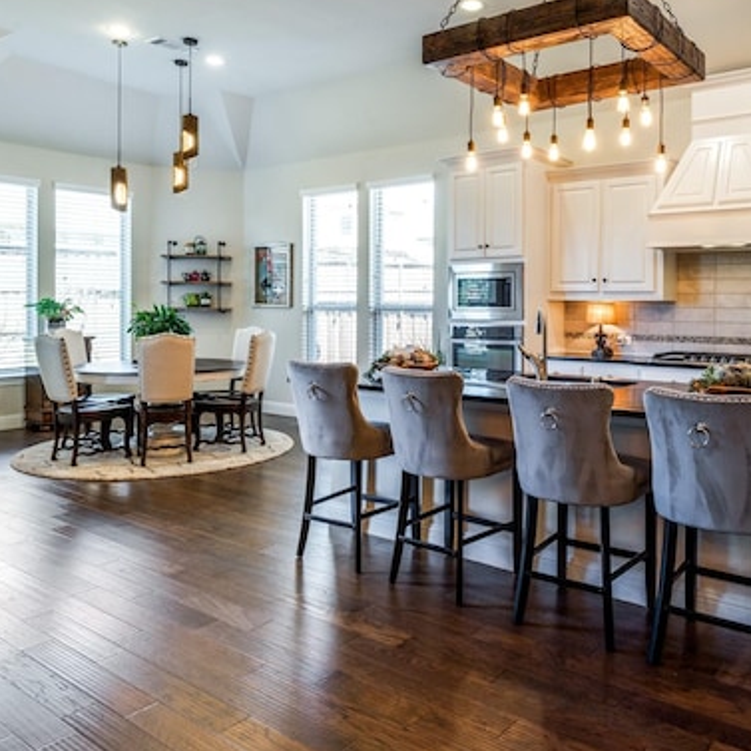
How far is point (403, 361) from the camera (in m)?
3.746
